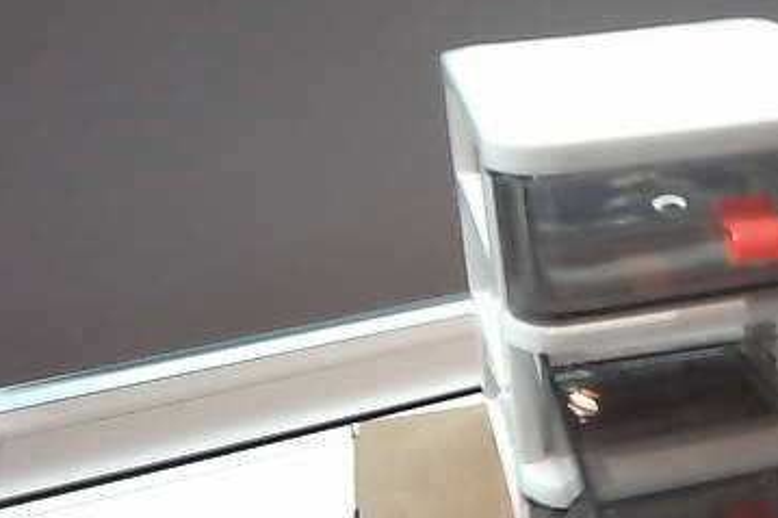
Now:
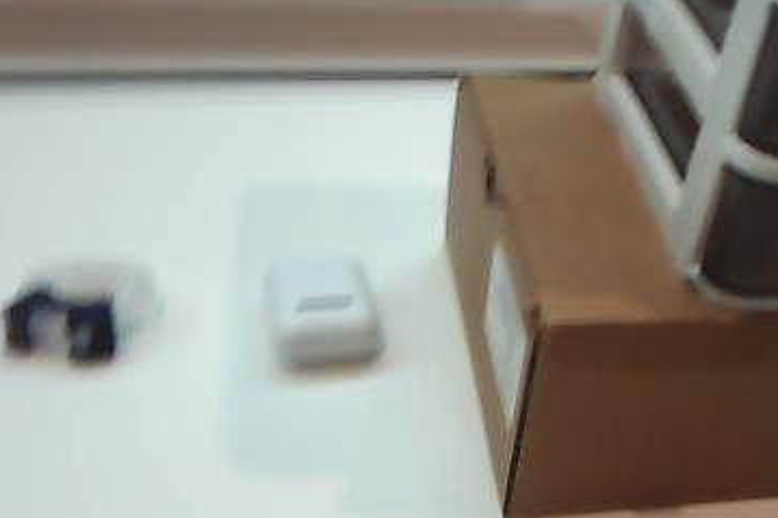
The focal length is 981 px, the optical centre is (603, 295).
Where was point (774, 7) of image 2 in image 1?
[508, 341]
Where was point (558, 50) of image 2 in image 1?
hidden
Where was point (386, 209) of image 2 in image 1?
out of view
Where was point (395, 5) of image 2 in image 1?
[377, 347]
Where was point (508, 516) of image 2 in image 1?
out of view
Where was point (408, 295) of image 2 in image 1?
out of view
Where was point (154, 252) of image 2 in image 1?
out of view
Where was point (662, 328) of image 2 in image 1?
out of view
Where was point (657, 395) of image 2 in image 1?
out of view
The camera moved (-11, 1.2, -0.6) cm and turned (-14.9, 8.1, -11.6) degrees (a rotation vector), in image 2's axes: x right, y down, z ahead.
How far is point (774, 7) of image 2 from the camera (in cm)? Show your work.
Same point in image 1: (508, 341)
Lens distortion: small
Without the rotation = (508, 341) rotated by (14.9, -8.1, 11.6) degrees = (380, 46)
Disparity in x = 380 - 774 = -394 px
Pixels from centre = 380 - 603 = -223 px
Depth = (focal length * move right - pixels from centre * move ahead) / disparity = (981 * (-11) - (-223) * (-0.6)) / (-394) = (-10791 - 133.8) / (-394) = -10924.8 / (-394) = 27.7 cm
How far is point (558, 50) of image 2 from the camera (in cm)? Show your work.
Same point in image 1: hidden, so can't triangulate
Estimated depth ~ 68.3 cm
